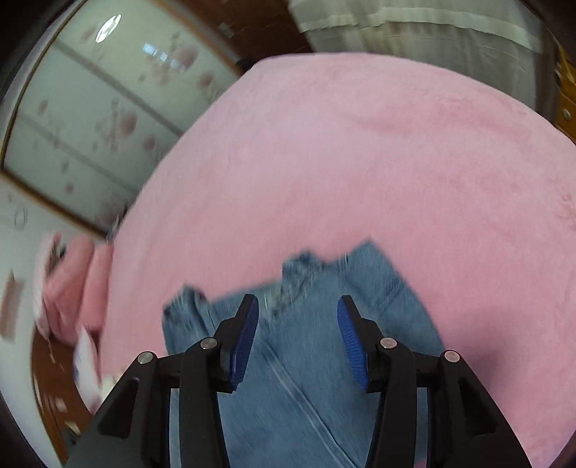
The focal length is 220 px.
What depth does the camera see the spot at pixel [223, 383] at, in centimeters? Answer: 6.4 cm from the camera.
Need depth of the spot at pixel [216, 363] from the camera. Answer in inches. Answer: Roughly 2.8 in from the viewpoint.
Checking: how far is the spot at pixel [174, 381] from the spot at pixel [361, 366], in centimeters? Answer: Somewhere around 7.1 cm.
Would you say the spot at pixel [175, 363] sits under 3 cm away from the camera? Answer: no
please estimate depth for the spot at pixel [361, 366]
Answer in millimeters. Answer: Somewhere near 71 mm.
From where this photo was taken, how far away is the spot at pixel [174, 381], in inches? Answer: Roughly 2.5 in.
